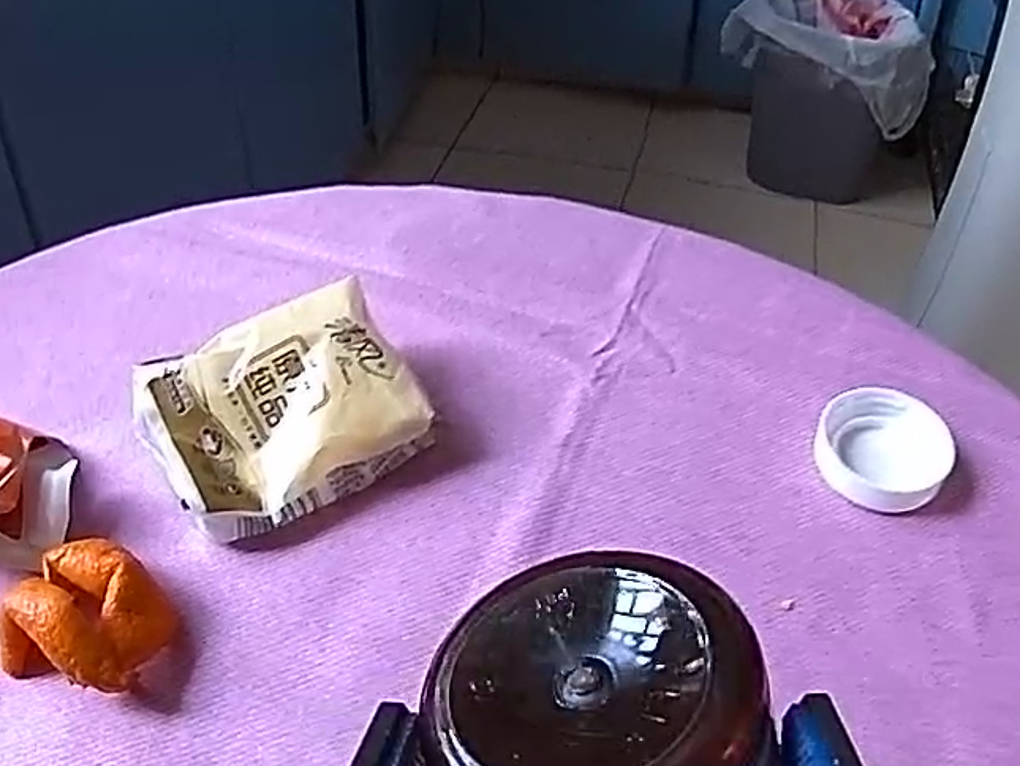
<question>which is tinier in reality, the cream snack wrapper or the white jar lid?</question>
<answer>white jar lid</answer>
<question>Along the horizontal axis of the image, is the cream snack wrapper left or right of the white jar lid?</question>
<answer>left</answer>
